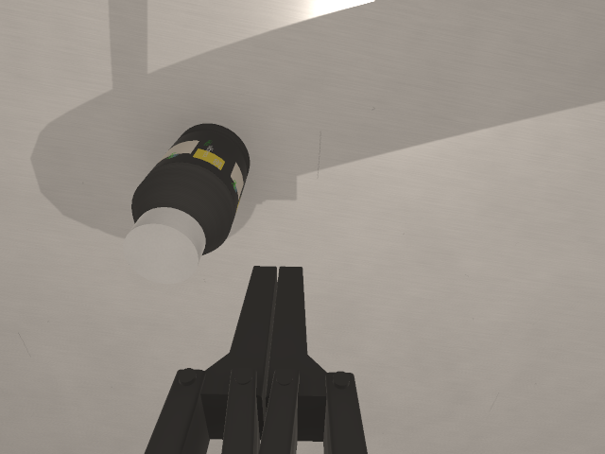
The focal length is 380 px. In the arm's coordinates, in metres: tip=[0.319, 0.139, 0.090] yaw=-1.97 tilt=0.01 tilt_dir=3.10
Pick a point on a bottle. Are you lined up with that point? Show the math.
Bottle: pixel (186, 203)
Where the gripper would land: (288, 175)
Error right in the image ≈ -0.041 m
Error up in the image ≈ 0.024 m, ignoring height (the point only appears below the landing spot because of the viewpoint)
Image right, in the arm's axes = (cos(yaw), sin(yaw)) = (cos(-1.97), sin(-1.97)) = (-0.389, -0.921)
Image up, in the arm's axes = (-sin(yaw), cos(yaw)) = (0.921, -0.389)
Move = error right · image right + error up · image up = -0.041 · (-0.389, -0.921) + 0.024 · (0.921, -0.389) = (0.038, 0.028) m
Target = tip + move = (0.319, 0.139) + (0.038, 0.028) = (0.357, 0.167) m
Distance to move = √(0.038² + 0.028²) = 0.047 m
Lined up (within 0.02 m)? 0.047 ≥ 0.02, so no
